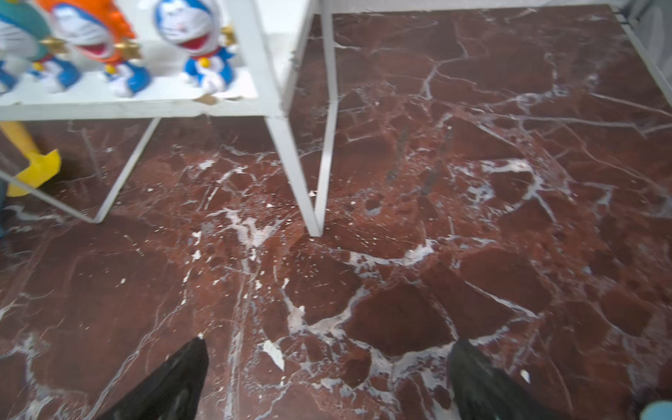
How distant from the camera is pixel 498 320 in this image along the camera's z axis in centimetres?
21.7

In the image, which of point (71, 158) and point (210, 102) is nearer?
point (210, 102)

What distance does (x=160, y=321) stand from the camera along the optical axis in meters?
0.236

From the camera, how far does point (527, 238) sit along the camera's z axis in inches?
9.78

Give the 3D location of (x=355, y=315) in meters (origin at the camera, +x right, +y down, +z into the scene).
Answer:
(0.017, 0.091, 0.227)

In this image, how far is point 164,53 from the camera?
0.154 metres

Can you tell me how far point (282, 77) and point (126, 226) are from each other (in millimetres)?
295

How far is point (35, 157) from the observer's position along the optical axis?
1.155ft

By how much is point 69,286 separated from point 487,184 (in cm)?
47.8

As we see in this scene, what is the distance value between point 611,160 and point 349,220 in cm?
29.1

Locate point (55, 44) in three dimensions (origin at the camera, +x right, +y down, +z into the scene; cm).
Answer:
(-15.8, -8.8, 13.0)

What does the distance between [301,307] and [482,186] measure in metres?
0.229

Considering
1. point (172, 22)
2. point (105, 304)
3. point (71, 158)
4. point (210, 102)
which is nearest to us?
point (172, 22)

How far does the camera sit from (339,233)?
0.266 meters

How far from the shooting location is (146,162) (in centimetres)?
34.0

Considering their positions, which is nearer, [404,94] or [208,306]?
[208,306]

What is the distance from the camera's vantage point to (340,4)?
0.503 metres

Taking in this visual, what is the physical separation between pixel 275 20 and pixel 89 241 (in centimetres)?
32.8

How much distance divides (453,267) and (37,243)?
0.491 metres

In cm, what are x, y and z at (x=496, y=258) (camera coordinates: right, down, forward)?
(15.2, 4.3, 24.1)

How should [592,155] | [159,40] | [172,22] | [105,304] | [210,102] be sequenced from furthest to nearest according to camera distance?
1. [592,155]
2. [105,304]
3. [159,40]
4. [210,102]
5. [172,22]

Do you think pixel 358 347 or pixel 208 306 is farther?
pixel 208 306

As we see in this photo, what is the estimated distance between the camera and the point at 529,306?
0.723 ft
